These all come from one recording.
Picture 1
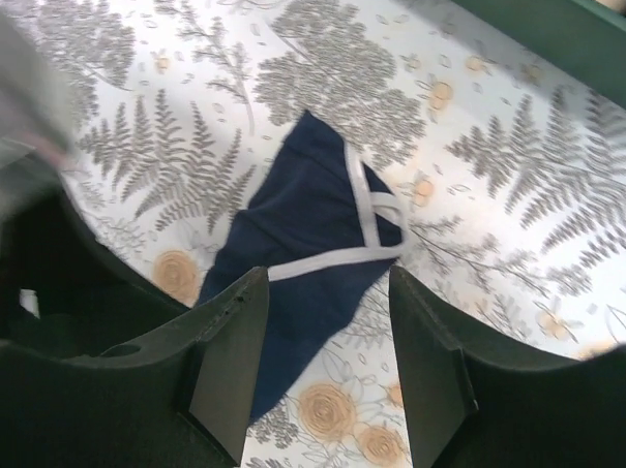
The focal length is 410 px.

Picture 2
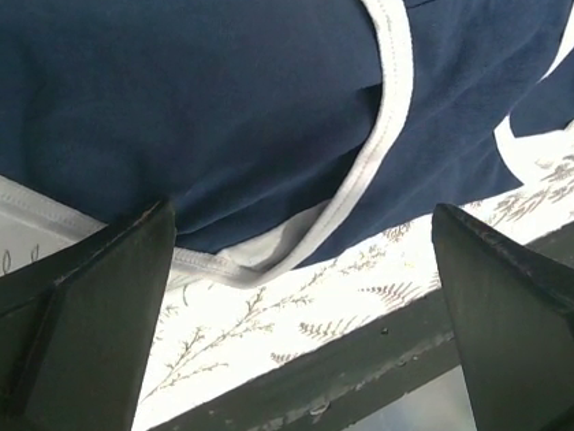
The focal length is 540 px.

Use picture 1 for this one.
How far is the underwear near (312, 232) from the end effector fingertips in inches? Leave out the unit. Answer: 4.4
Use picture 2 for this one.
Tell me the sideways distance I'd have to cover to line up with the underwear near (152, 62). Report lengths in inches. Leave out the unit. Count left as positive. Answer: 1.3
